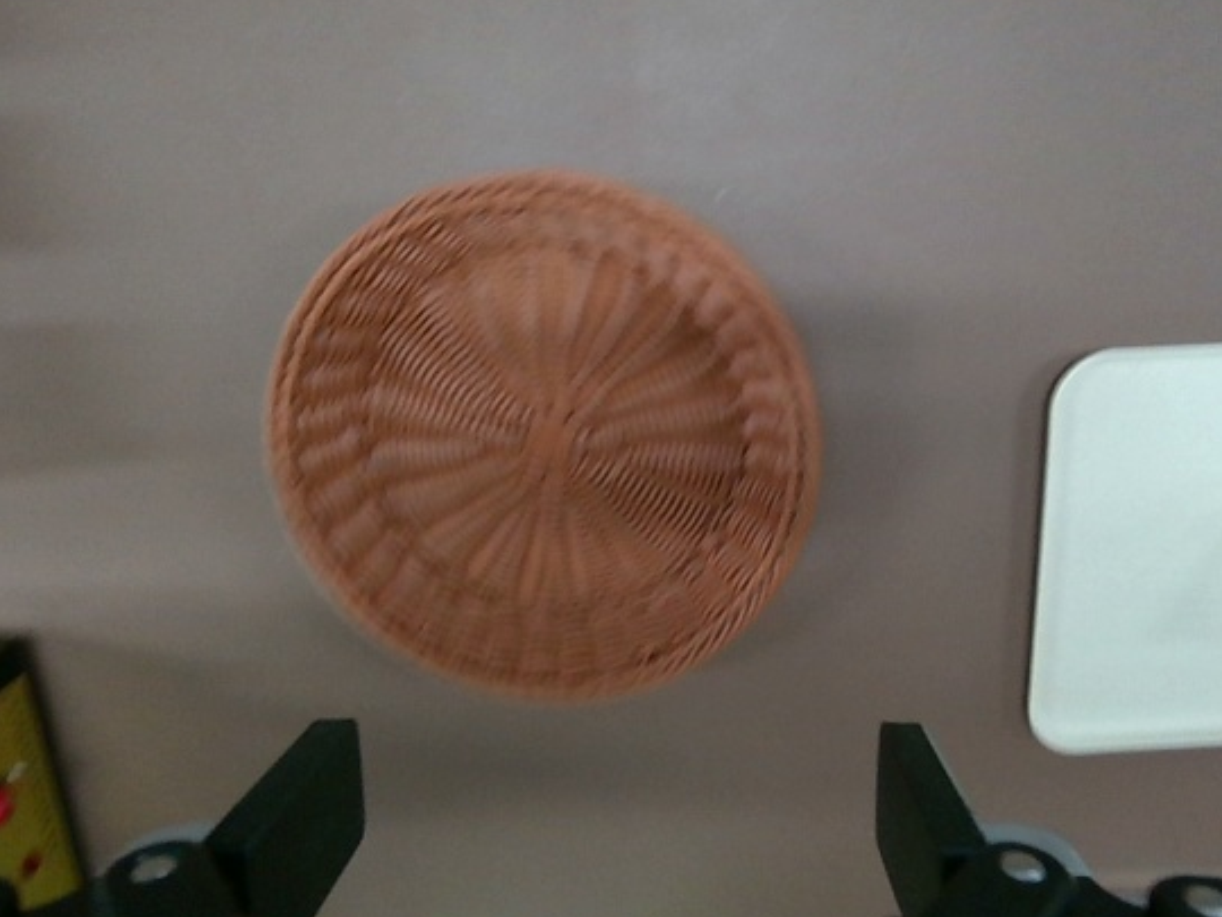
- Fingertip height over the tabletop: 35.8 cm
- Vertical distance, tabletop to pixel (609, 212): 5.7 cm
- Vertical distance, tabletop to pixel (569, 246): 1.6 cm
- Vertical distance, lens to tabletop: 49.9 cm
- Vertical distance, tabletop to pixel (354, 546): 3.6 cm
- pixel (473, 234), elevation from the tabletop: 3.2 cm
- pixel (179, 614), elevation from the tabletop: 0.0 cm
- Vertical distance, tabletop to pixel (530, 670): 4.6 cm
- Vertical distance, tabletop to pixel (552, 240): 1.9 cm
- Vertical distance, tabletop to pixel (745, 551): 4.0 cm
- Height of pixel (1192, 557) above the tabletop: 0.0 cm
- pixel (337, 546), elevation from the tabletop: 4.3 cm
